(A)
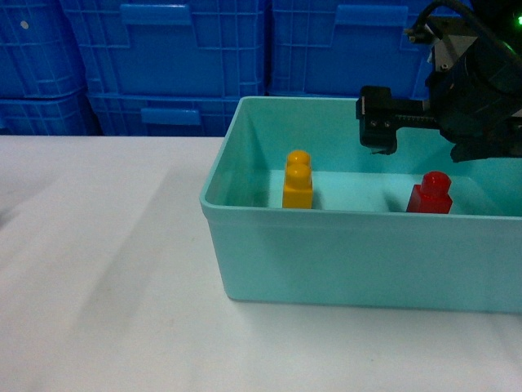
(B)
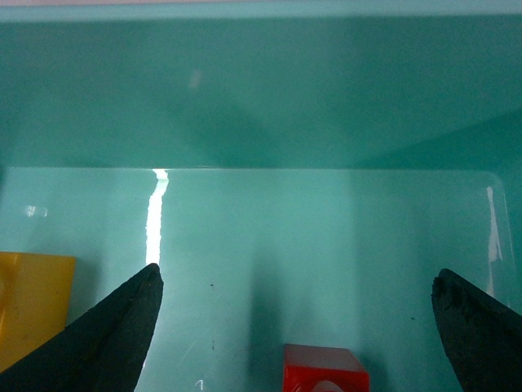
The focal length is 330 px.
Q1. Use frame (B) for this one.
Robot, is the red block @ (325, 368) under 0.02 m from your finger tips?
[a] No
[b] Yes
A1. a

